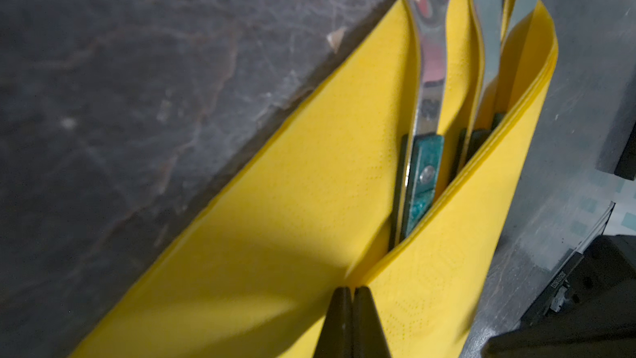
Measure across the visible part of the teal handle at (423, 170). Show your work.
Physical size ~ 3.1 cm
Endpoints: (416, 225), (429, 134)
Size in pixels = sqrt((429 - 416)**2 + (225 - 134)**2) = 92 px
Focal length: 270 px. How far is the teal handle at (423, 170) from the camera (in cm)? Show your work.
Depth = focal length * physical size / size in pixels = 270 * 3.1 / 92 = 9.1 cm
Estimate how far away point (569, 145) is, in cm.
22.7
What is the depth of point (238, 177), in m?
0.064
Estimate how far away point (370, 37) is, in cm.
7.0
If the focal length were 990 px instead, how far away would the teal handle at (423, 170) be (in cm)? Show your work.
Depth = focal length * physical size / size in pixels = 990 * 3.1 / 92 = 33.4 cm
